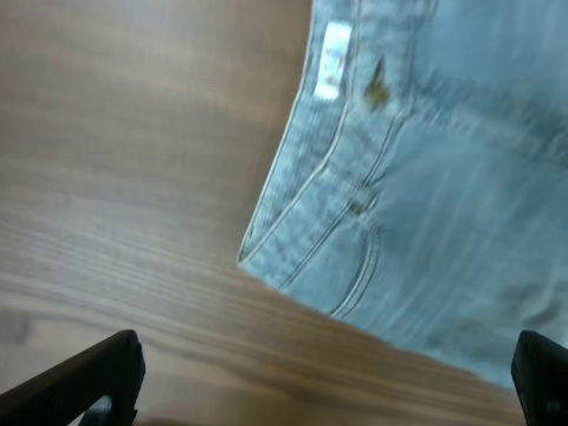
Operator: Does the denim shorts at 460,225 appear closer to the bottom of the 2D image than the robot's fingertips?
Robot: No
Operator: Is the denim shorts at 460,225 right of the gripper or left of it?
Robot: Right
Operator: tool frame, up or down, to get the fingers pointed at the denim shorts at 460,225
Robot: Down
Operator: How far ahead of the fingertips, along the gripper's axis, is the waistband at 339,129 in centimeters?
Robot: 22.7 centimetres
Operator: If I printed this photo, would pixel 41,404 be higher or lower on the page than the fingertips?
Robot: Lower
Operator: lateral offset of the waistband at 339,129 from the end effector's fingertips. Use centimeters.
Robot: 0.7 centimetres right
